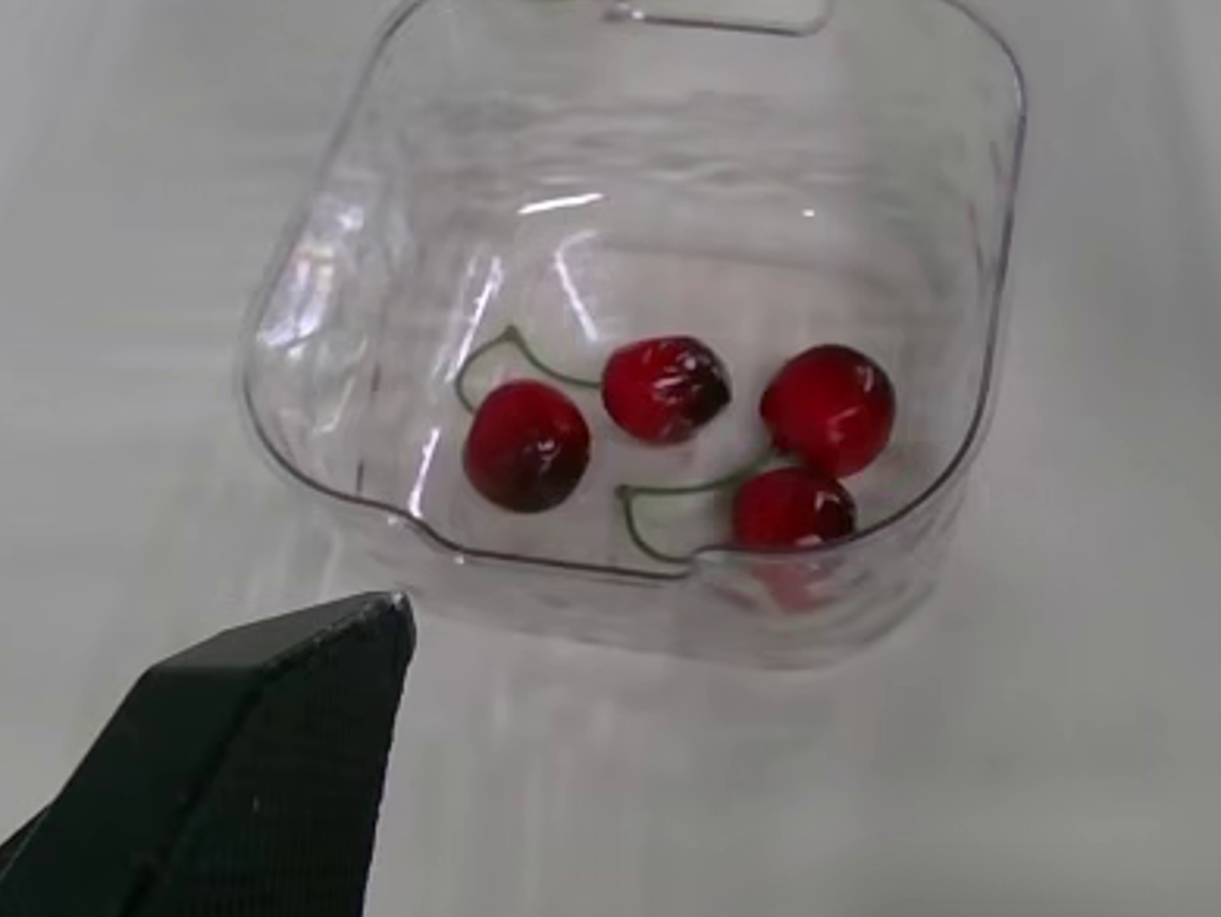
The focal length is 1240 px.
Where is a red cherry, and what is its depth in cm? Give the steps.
Pixel: (530, 433)
Opposite edges: (499, 505), (556, 390)
Size in the image = √((556 − 499)² + (505 − 390)²) = 128 px
Physical size ≈ 3.1 cm
Depth = focal length × physical size / size in the image = 1240 × 3.1 / 128 = 30.0 cm
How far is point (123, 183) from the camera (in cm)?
37.2
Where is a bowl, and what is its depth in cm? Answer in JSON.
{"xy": [571, 173], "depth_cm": 35.8}
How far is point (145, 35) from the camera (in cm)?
40.1
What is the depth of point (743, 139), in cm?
36.2
